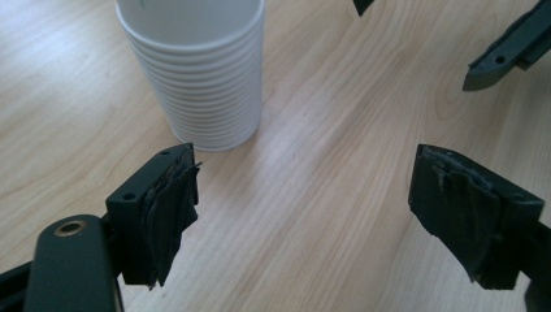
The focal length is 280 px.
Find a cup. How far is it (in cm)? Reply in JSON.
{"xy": [195, 38], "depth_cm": 12.3}
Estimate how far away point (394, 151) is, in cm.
21.7
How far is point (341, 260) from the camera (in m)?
0.18
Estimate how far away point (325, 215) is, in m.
0.19
